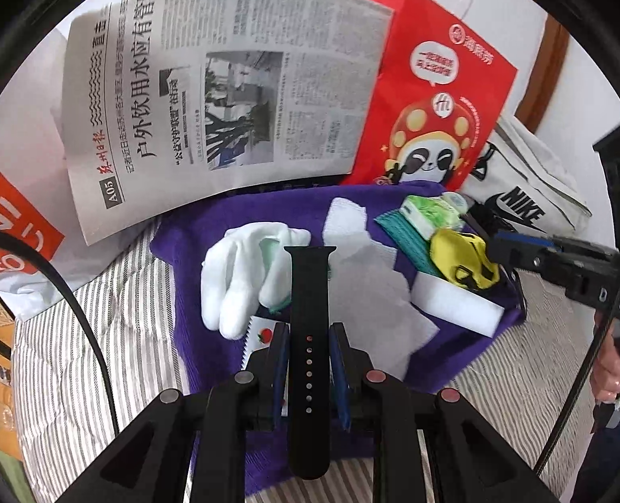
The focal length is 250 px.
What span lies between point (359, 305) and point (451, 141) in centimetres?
26.1

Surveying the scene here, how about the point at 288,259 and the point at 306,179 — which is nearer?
the point at 288,259

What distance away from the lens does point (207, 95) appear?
15.0 cm

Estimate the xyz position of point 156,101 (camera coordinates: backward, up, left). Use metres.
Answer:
(-0.131, 0.114, 0.112)

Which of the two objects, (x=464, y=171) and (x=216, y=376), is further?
(x=464, y=171)

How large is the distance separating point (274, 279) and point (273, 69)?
167 millimetres

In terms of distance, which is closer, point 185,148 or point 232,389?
point 232,389

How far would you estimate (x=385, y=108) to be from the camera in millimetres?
215

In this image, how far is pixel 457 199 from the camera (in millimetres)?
259

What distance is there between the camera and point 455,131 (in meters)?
0.252

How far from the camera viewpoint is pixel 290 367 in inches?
4.25

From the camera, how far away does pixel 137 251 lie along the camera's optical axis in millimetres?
203

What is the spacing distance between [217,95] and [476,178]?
1.262ft

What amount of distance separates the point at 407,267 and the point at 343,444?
183 millimetres

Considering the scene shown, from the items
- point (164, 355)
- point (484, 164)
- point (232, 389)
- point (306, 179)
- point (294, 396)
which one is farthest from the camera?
point (484, 164)

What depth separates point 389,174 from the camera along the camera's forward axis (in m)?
0.282

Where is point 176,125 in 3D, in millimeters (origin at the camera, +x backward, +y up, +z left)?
(-151, 99, 102)

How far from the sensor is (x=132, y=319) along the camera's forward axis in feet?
0.535

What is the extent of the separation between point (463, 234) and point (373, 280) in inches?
6.07

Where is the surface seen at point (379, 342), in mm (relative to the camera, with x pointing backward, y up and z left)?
(-154, -61, -47)

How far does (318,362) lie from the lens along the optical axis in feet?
0.359

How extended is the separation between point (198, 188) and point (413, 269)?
0.221 metres

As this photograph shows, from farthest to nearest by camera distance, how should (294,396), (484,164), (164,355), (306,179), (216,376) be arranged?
(484,164)
(306,179)
(164,355)
(216,376)
(294,396)
